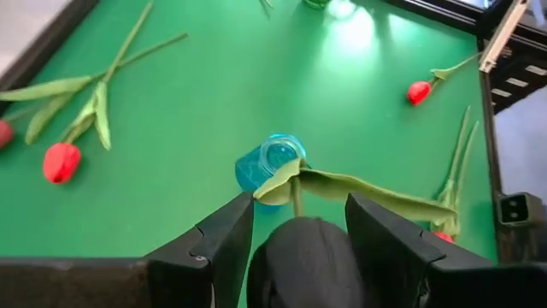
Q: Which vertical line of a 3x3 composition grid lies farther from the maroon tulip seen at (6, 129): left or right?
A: right
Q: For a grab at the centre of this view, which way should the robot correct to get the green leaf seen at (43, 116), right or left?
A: left
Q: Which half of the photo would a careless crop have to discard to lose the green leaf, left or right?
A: left
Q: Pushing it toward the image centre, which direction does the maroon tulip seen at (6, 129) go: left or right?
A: right
